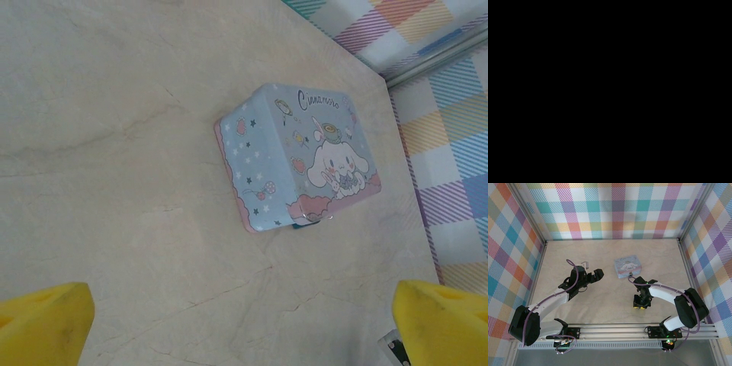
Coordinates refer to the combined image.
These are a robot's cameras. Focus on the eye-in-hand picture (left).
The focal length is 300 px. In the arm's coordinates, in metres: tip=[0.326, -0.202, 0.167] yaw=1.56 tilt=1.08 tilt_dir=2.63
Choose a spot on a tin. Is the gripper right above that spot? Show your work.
Tin: pixel (301, 152)
Spot straight below the gripper: (90, 309)
Gap right in the image ≈ 0.129 m
Gap up in the image ≈ 0.129 m
Image right, in the arm's axes = (cos(yaw), sin(yaw)) = (cos(1.56), sin(1.56)) = (0.011, 1.000)
Image up, in the arm's axes = (-sin(yaw), cos(yaw)) = (-1.000, 0.011)
Move = gap right × image right + gap up × image up = 0.129 × (0.011, 1.000) + 0.129 × (-1.000, 0.011) = (-0.128, 0.130) m
Goal = tip + move = (0.326, -0.202) + (-0.128, 0.130) = (0.198, -0.072) m
Distance to move = √((-0.128)² + 0.130²) = 0.182 m
Lined up (within 0.02 m)? 0.182 ≥ 0.02, so no
